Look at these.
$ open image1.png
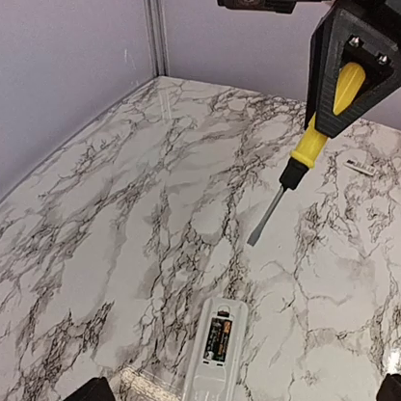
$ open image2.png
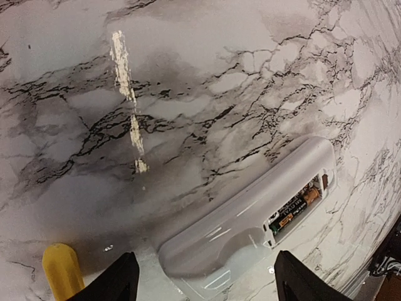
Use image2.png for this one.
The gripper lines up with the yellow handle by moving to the left.
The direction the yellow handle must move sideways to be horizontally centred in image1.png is left.
